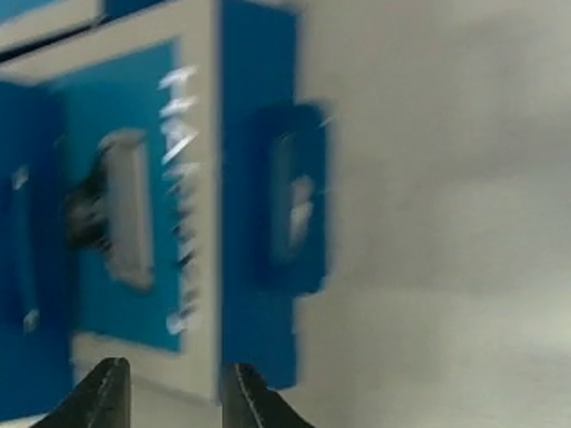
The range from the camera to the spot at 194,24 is 0.188 meters.
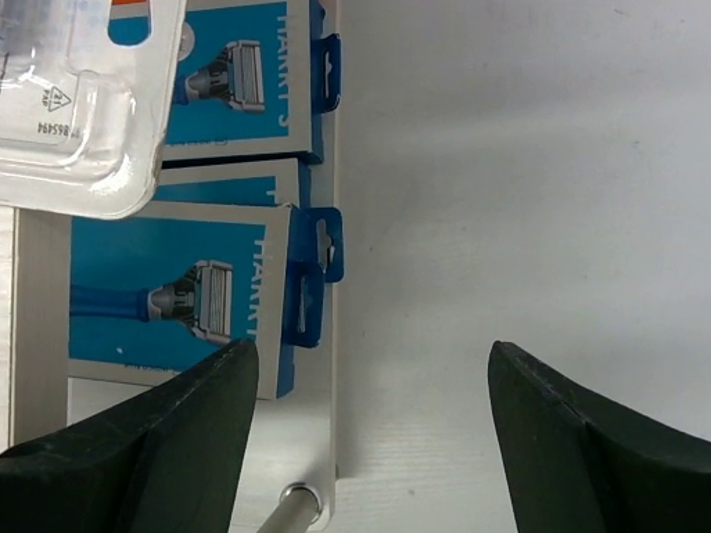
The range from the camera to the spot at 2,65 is 0.102 meters.
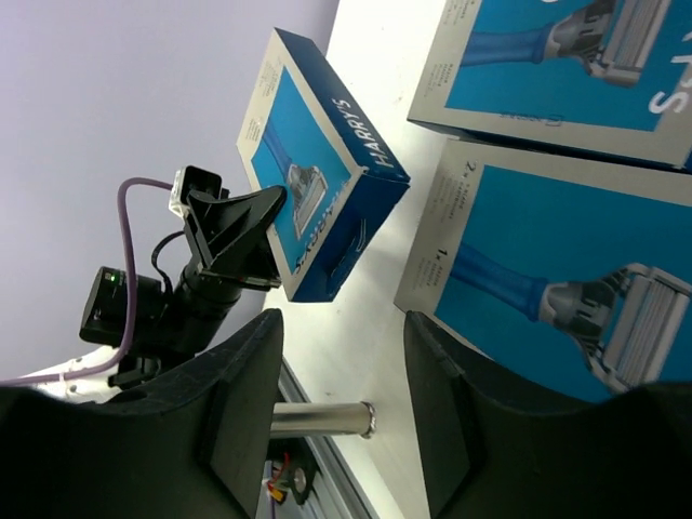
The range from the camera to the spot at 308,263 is 0.279 meters.
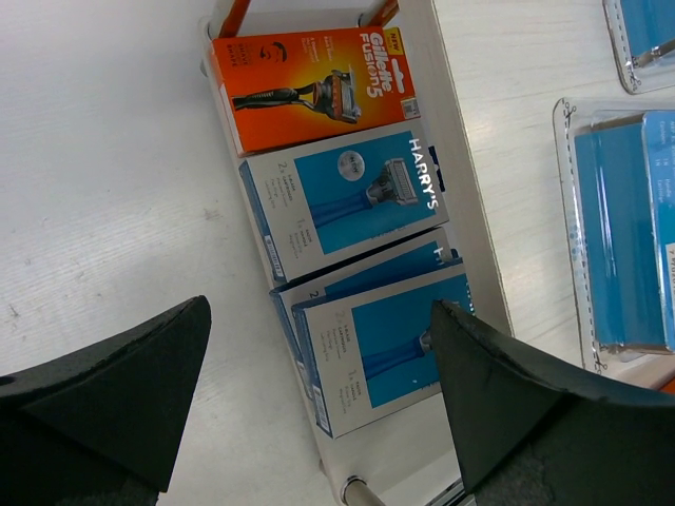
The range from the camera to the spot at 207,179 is 0.433 meters.
